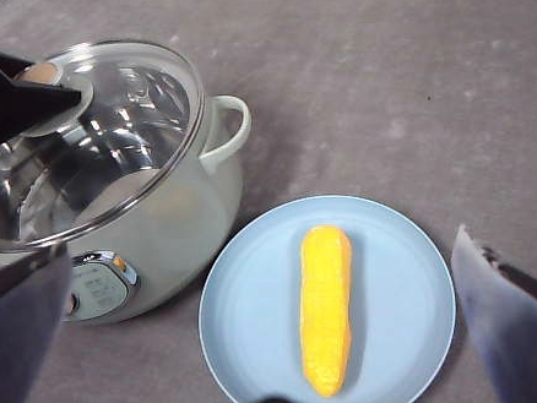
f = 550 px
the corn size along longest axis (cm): 13.1
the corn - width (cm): 3.7
